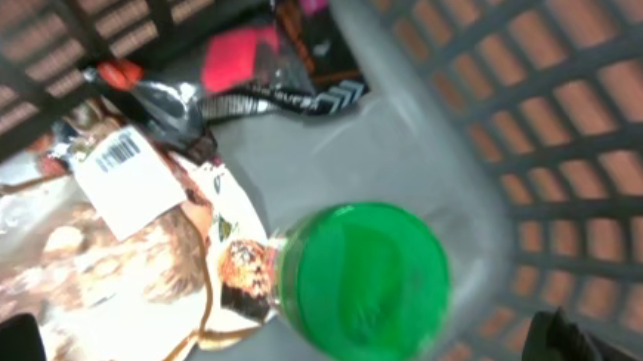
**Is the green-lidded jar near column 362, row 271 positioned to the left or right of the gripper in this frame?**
Right.

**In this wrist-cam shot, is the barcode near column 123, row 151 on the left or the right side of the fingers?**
Left.

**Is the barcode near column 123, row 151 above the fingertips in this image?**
Yes.

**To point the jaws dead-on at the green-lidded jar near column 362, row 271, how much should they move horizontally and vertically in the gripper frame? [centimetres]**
Right 3.0 centimetres and down 4.4 centimetres.

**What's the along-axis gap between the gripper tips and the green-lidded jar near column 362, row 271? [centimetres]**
7.8 centimetres.

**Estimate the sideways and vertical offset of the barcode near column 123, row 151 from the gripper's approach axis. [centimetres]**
Left 8.1 centimetres and down 2.5 centimetres.

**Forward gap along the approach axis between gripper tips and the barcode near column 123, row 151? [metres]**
0.148 metres.

